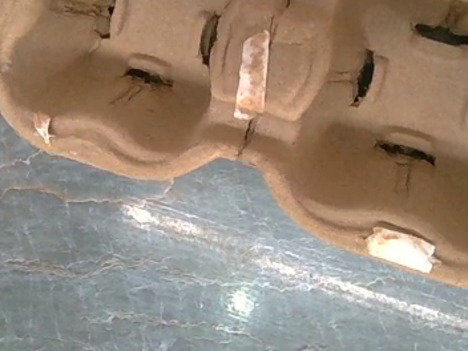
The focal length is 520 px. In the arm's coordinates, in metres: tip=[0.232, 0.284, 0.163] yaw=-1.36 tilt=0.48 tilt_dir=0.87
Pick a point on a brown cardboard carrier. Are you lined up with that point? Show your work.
Brown cardboard carrier: at (438, 118)
Where the gripper would land: (304, 189)
Offset right in the image ≈ 0.044 m
Offset up in the image ≈ 0.020 m
Image right, in the arm's axes = (cos(yaw), sin(yaw)) = (cos(-1.36), sin(-1.36)) = (0.209, -0.978)
Image up, in the arm's axes = (-sin(yaw), cos(yaw)) = (0.978, 0.209)
Move = offset right × image right + offset up × image up = 0.044 × (0.209, -0.978) + 0.020 × (0.978, 0.209) = (0.029, -0.039) m
Target = tip + move = (0.232, 0.284) + (0.029, -0.039) = (0.261, 0.245) m
Length of the move = √(0.029² + (-0.039)²) = 0.049 m
Lined up (within 0.02 m)? 0.049 ≥ 0.02, so no
